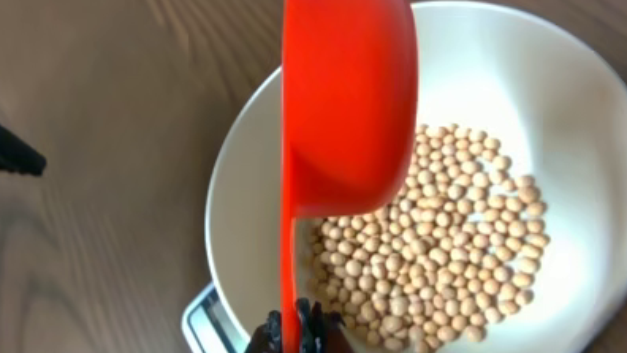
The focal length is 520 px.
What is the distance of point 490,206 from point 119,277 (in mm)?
256

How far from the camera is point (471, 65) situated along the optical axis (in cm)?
23.5

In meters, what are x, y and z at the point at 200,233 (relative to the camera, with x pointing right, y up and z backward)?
(-0.077, -0.039, -0.347)

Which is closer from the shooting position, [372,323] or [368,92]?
[368,92]

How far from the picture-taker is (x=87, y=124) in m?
0.45

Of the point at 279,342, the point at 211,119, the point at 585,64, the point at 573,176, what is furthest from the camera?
the point at 211,119

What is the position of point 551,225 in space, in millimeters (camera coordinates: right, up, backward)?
(103, -21, -228)

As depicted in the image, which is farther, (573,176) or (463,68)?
(463,68)

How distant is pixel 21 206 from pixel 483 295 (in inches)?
15.44

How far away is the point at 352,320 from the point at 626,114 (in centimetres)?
13.7

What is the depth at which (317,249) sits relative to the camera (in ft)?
0.85

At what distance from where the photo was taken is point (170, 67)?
43.5 cm

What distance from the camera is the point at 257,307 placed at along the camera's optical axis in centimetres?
21.1

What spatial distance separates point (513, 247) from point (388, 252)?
55 mm

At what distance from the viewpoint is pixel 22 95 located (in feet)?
1.67

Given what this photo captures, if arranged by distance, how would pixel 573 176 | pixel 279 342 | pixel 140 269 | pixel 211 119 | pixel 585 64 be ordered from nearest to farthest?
pixel 279 342
pixel 585 64
pixel 573 176
pixel 140 269
pixel 211 119

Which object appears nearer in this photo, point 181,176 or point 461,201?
point 461,201

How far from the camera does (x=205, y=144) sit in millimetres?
380

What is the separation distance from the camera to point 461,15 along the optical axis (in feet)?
0.72

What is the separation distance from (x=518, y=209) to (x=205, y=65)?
27.8 cm

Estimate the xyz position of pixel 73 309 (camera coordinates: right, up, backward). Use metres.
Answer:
(-0.175, -0.097, -0.363)

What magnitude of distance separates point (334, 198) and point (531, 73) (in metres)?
0.14

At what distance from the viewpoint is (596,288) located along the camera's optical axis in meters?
0.17
